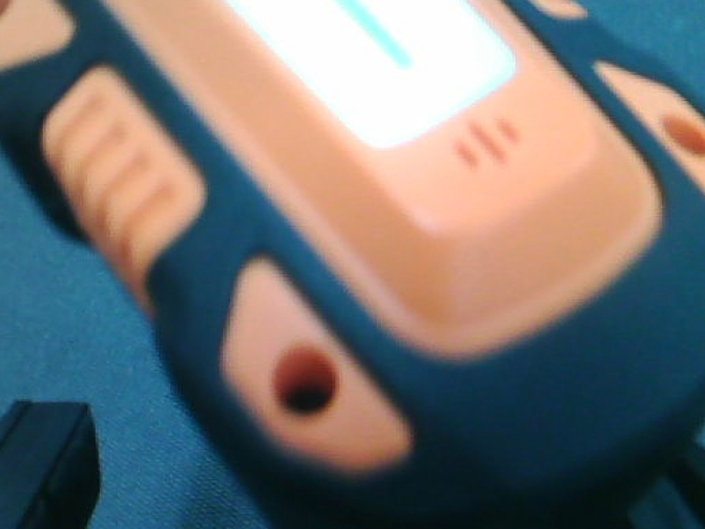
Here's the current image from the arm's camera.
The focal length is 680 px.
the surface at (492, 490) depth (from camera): 0.051 meters
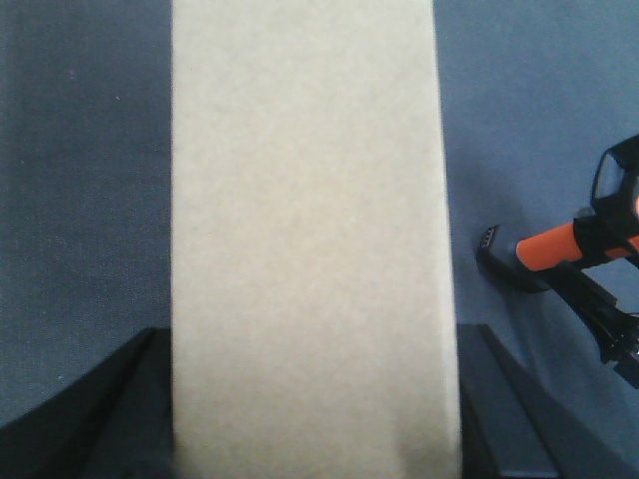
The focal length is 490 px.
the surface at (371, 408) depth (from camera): 0.078 meters
